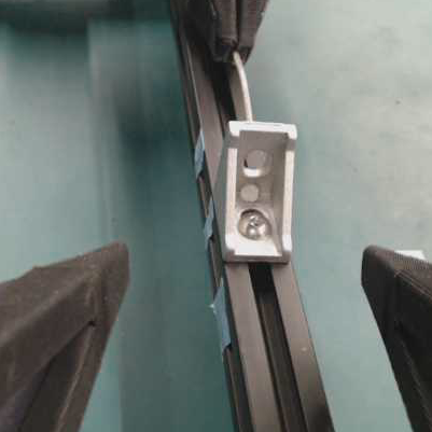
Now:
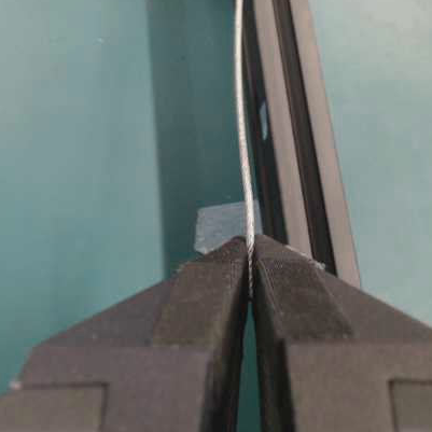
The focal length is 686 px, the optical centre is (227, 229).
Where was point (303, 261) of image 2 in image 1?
on the gripper
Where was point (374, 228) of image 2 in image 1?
out of view
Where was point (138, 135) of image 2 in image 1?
out of view
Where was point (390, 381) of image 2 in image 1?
on the gripper
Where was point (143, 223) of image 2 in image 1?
out of view
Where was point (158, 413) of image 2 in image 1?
on the gripper
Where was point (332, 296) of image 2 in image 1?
on the gripper
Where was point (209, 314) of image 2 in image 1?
on the gripper
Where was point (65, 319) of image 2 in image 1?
out of view
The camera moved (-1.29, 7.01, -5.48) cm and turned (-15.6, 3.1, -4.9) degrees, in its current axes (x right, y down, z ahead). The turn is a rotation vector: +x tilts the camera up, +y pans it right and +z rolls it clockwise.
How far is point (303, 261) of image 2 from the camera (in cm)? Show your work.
Same point in image 1: it moves with the camera, so can't triangulate
Estimated depth ≈ 14.1 cm
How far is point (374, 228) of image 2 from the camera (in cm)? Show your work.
Same point in image 1: out of view, so can't triangulate
Estimated depth ≈ 23.6 cm
